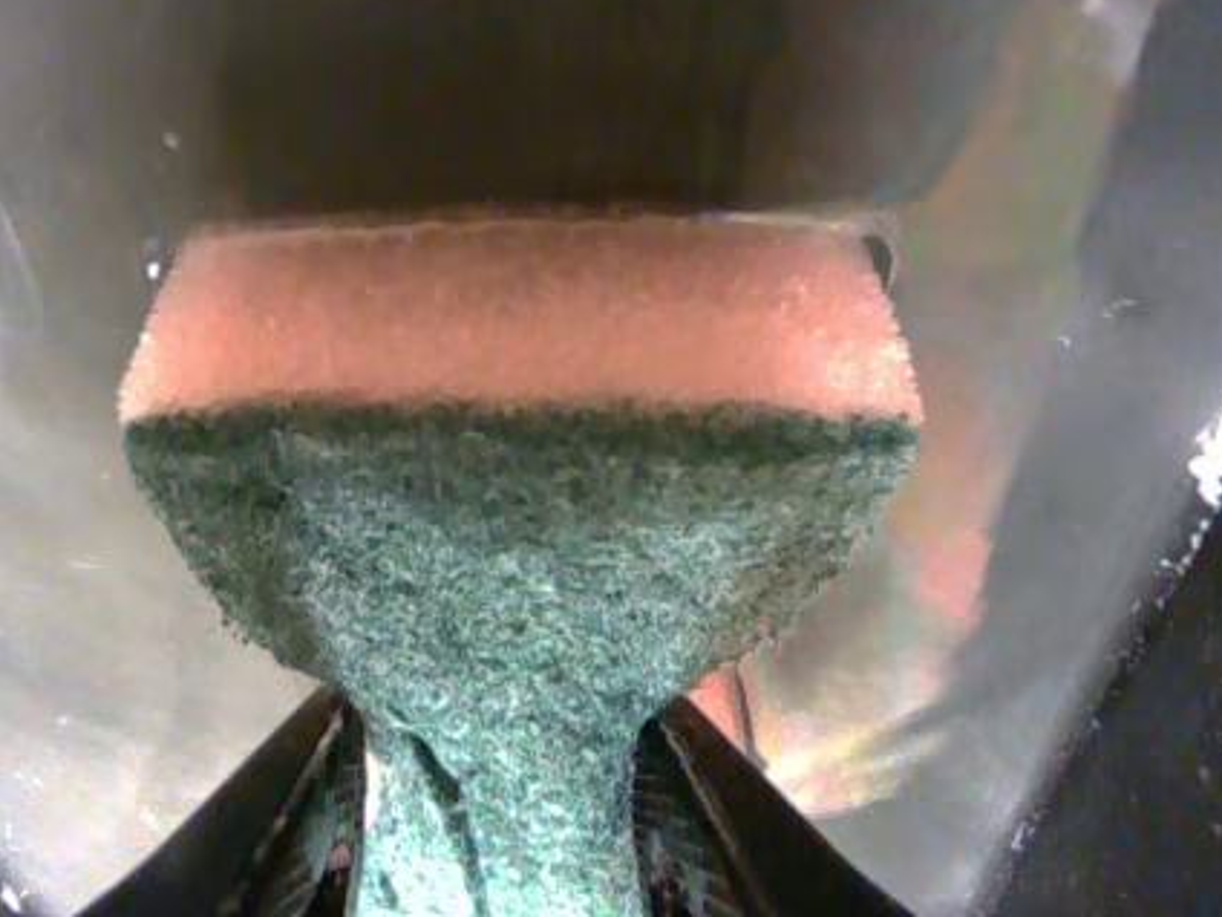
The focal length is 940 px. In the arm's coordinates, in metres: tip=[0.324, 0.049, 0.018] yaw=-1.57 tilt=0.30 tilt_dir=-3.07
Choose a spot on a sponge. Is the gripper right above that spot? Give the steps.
Sponge: at (520, 439)
Going straight down, the gripper lands at: (494, 737)
Error right in the image ≈ 0.002 m
Error up in the image ≈ 0.047 m
Image right, in the arm's axes = (cos(yaw), sin(yaw)) = (cos(-1.57), sin(-1.57)) = (0.001, -1.000)
Image up, in the arm's axes = (-sin(yaw), cos(yaw)) = (1.000, 0.001)
Move = error right × image right + error up × image up = 0.002 × (0.001, -1.000) + 0.047 × (1.000, 0.001) = (0.047, -0.002) m
Goal = tip + move = (0.324, 0.049) + (0.047, -0.002) = (0.371, 0.047) m
Length of the move = √(0.047² + (-0.002)²) = 0.047 m
Lined up (within 0.02 m)? 0.047 ≥ 0.02, so no
